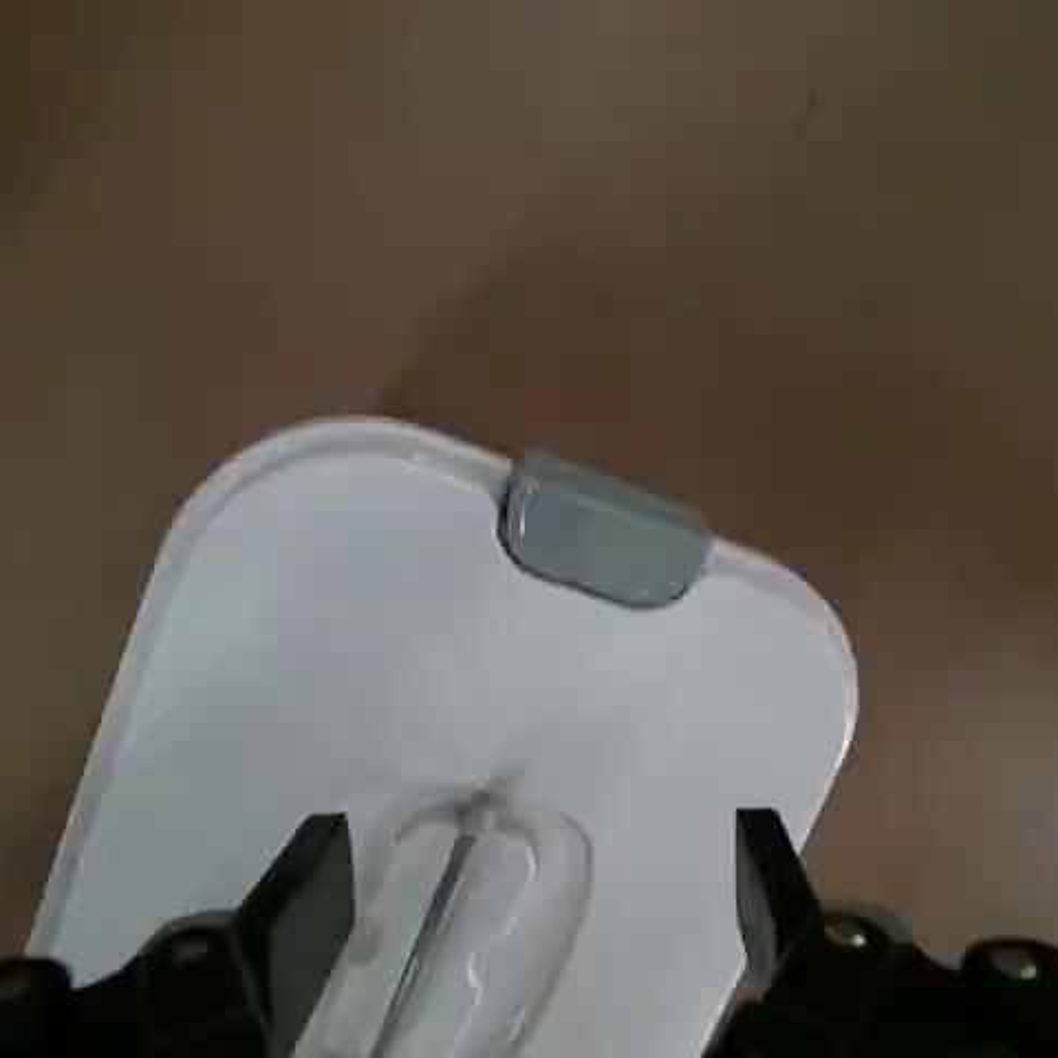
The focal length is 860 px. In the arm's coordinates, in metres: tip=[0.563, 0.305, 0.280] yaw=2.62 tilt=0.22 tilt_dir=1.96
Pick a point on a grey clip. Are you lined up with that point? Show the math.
Grey clip: at (607, 532)
Where the gripper would land: (486, 519)
Error right in the image ~ 0.030 m
Error up in the image ~ 0.028 m
Image right, in the arm's axes = (cos(yaw), sin(yaw)) = (cos(2.62), sin(2.62)) = (-0.867, 0.498)
Image up, in the arm's axes = (-sin(yaw), cos(yaw)) = (-0.498, -0.867)
Move = error right * image right + error up * image up = 0.030 * (-0.867, 0.498) + 0.028 * (-0.498, -0.867) = (-0.040, -0.009) m
Goal = tip + move = (0.563, 0.305) + (-0.040, -0.009) = (0.523, 0.296) m
Length of the move = sqrt((-0.040)**2 + (-0.009)**2) = 0.041 m
Lined up (within 0.02 m)? 0.041 >= 0.02, so no
